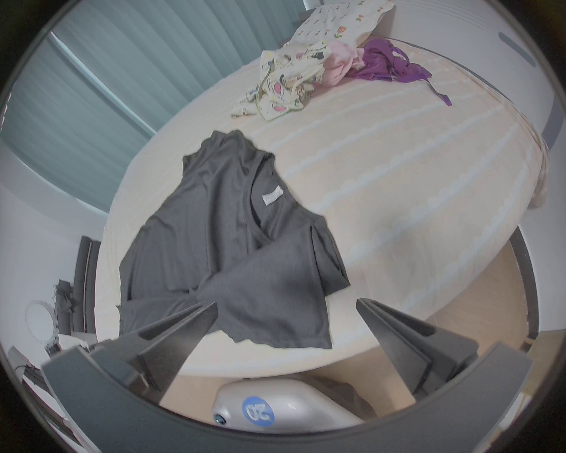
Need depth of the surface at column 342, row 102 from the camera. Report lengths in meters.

Approximately 0.258 meters.

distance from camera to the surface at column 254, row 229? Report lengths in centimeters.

Approximately 20.3 centimeters.

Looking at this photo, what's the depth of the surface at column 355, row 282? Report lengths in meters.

Approximately 0.150 meters.

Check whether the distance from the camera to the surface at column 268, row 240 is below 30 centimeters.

Yes.

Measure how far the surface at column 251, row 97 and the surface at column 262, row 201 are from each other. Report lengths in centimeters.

Approximately 35.2 centimeters.

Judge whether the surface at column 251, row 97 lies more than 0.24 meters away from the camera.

Yes.

